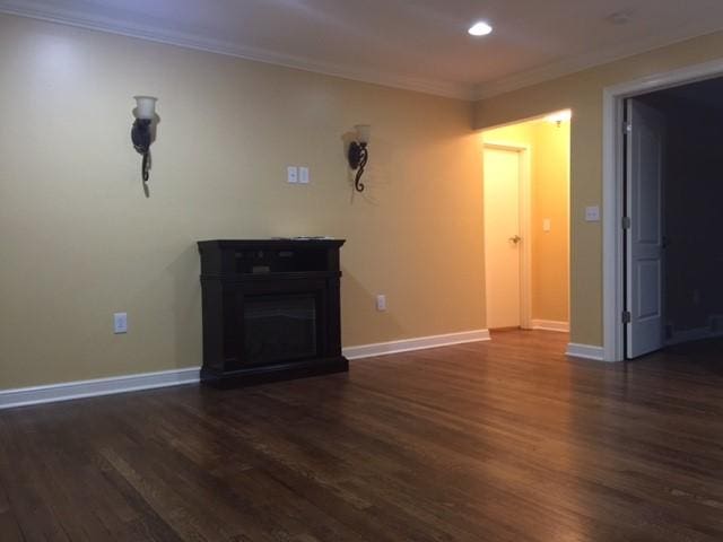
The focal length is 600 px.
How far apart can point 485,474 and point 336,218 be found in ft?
8.70

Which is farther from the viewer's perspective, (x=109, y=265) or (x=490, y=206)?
(x=490, y=206)

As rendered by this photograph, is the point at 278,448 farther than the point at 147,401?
No

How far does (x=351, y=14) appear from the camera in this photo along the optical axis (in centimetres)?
347

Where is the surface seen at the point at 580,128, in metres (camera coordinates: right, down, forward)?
(1.61, -1.05, 4.42)

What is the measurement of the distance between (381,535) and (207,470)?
0.83m

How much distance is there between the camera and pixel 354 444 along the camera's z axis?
100 inches

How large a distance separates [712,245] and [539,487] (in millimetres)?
4589

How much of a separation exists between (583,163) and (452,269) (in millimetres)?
1395

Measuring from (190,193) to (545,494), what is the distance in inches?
110

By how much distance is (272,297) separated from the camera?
12.7 ft

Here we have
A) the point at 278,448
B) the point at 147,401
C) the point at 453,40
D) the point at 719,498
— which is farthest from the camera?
the point at 453,40

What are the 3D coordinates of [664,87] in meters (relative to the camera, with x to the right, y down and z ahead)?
(2.00, -1.21, 3.96)

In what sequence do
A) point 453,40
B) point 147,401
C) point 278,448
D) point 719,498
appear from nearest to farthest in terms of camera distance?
point 719,498, point 278,448, point 147,401, point 453,40

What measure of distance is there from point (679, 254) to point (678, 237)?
0.15 metres

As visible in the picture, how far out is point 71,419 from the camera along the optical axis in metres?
3.01

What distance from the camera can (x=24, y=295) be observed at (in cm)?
331

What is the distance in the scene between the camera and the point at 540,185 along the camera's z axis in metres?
6.10

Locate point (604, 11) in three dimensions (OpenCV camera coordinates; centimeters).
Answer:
(142, -151, 350)

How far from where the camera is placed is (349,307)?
14.9 feet

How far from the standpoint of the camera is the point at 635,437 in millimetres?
2564

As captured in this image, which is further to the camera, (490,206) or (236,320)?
(490,206)

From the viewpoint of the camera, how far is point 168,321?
3758 mm
